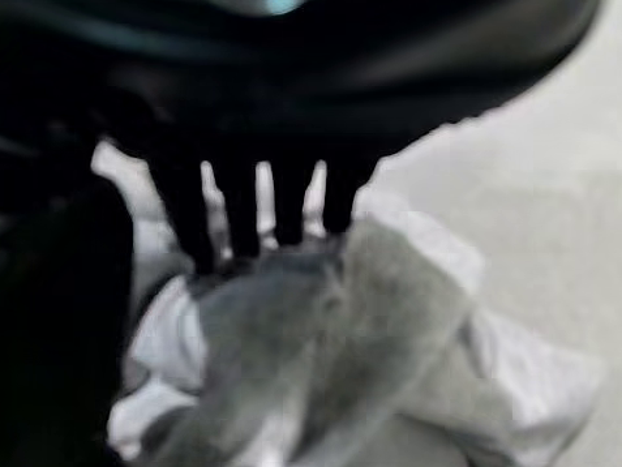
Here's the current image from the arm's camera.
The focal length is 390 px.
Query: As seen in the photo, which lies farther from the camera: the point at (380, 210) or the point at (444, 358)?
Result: The point at (380, 210).
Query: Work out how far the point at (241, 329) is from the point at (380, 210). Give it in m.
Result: Approx. 0.078m.
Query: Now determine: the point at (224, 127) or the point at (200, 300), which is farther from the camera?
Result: The point at (200, 300).
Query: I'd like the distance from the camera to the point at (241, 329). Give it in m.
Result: Approx. 0.108m.
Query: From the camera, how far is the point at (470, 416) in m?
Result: Approx. 0.119m.
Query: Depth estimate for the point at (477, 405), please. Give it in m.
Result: Approx. 0.120m.
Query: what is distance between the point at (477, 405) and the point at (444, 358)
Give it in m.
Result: Approx. 0.017m.
